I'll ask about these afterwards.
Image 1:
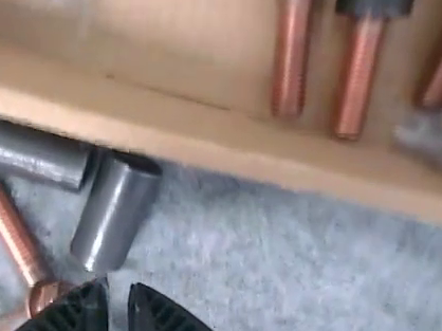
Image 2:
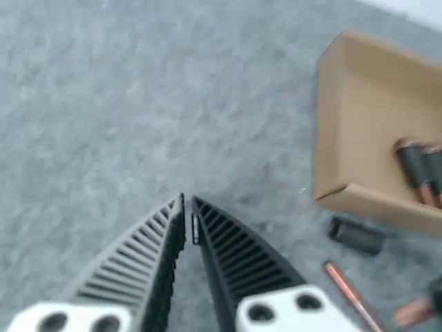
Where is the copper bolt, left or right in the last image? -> Right
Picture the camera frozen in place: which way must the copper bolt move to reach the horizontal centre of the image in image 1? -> Left
